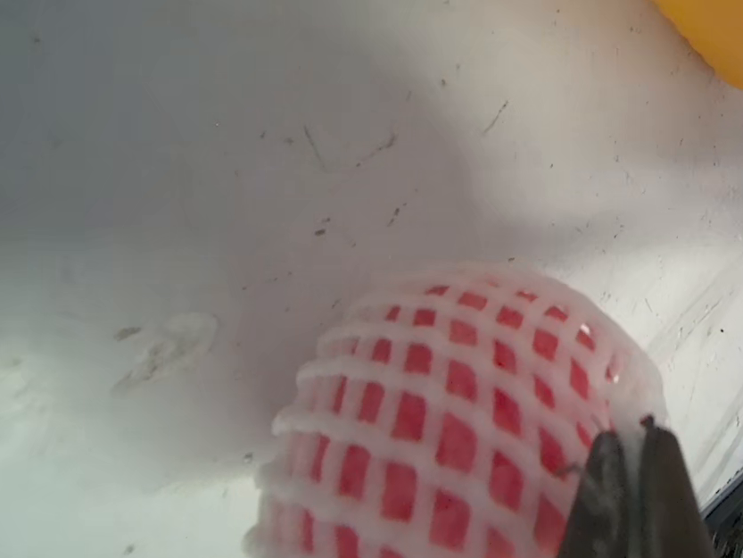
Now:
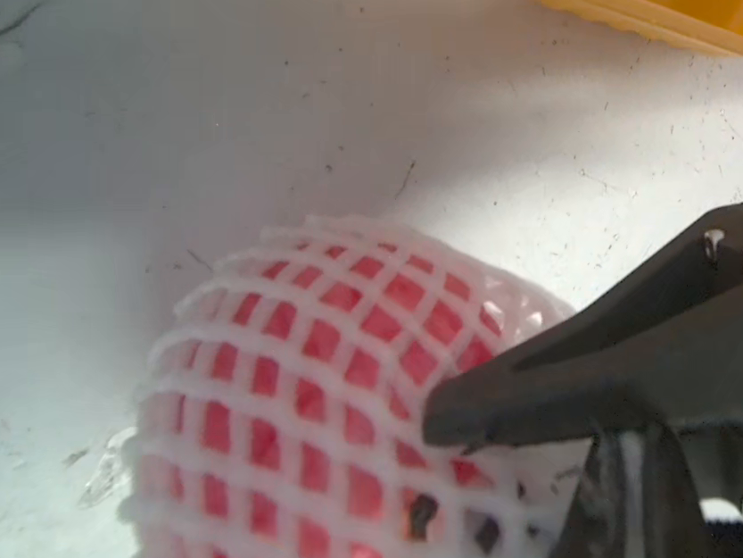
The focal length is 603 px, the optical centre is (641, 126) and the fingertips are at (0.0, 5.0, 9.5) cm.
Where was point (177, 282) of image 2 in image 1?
[287, 161]
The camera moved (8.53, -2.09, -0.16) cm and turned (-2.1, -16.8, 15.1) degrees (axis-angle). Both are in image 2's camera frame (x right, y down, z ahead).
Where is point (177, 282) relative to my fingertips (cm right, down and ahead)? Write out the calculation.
In image 1: (287, 161)
Lens distortion: small
With the camera's turn undone = (287, 161) rotated by (2.1, 16.8, -15.1) degrees = (509, 195)
Shift in x = 509 − 177 = 332 px
Pixels from centre = 509 − 641 = -132 px
Depth = (focal length × move right − pixels from centre × move ahead) ÷ shift = (603 × 8.53 − (-132) × (-0.16)) ÷ 332 = (5143.59 − 21.12) ÷ 332 = 5122.47 ÷ 332 = 15.4 cm
Right of the camera ≈ -11.9 cm
Down from the camera ≈ 3.7 cm
Offset = (right, down, depth) − fingertips = (-11.9, 3.7, 15.4) − (0.0, 5.0, 9.5) = (-11.9, -1.3, 5.9) cm
Between the fingers? no
